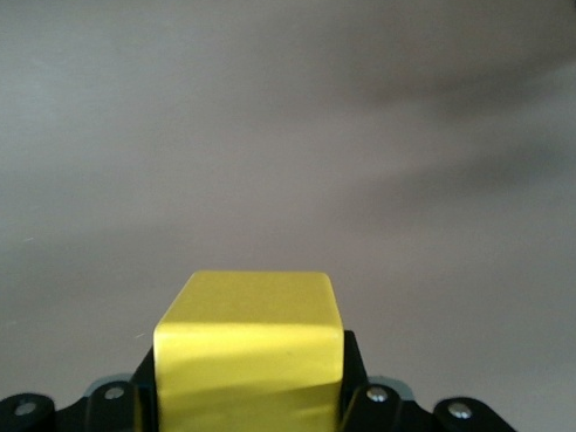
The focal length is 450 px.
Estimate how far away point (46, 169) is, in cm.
42.0
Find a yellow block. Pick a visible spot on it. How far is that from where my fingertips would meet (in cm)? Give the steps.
Where the fingertips would meet: pixel (261, 355), depth ≈ 16.4 cm
Yellow block: pixel (247, 343), depth ≈ 12.4 cm
Forward = object depth − fingertip depth = 12.4 − 16.4 = -4.0 cm
Right of the fingertips ≈ -0.1 cm
Down from the fingertips ≈ -1.8 cm
Straight-line distance = √(forward² + right² + down²) = √((-4.0)² + (-0.1)² + (-1.8)²) = 4.4 cm
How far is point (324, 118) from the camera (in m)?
0.410
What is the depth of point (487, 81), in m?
0.402
